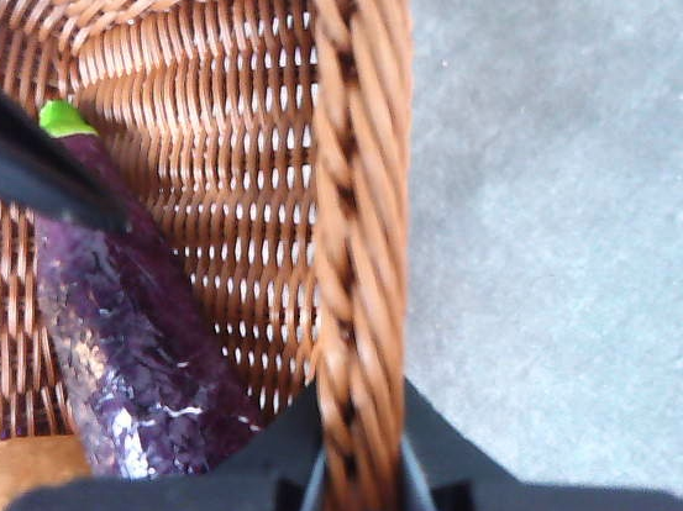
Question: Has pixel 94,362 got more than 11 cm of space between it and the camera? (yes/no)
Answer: yes

